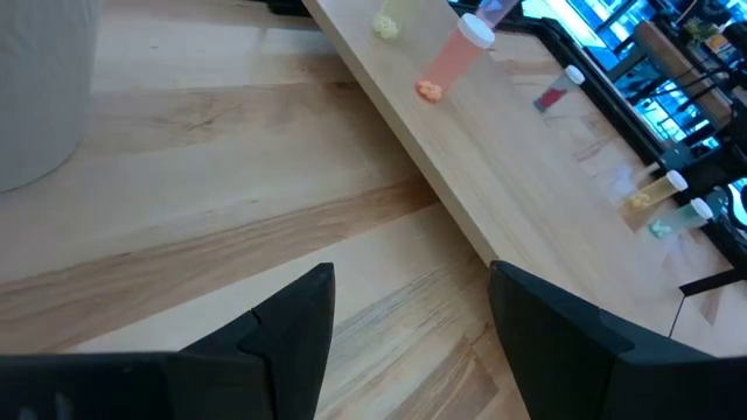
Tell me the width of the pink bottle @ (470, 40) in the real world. 24 mm.
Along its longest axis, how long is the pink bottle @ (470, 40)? 65 mm.
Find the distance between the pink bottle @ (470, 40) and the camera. 251 mm.
